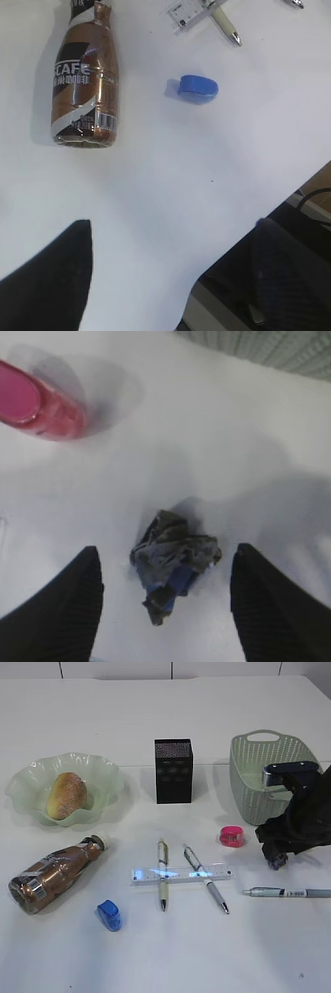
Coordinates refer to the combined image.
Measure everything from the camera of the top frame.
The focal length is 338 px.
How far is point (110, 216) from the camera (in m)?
0.34
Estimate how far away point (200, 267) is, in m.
0.36
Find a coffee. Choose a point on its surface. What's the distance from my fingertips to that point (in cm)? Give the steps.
Where the fingertips would meet: at (173, 243), depth ≈ 12.0 cm
Coffee: at (84, 83), depth ≈ 29.1 cm
Forward = object depth − fingertip depth = 29.1 − 12.0 = 17.1 cm
Right of the fingertips ≈ -7.3 cm
Down from the fingertips ≈ -9.2 cm
Distance = √(forward² + right² + down²) = √(17.1² + (-7.3)² + (-9.2)²) = 20.7 cm
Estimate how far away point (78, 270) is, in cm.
10.3
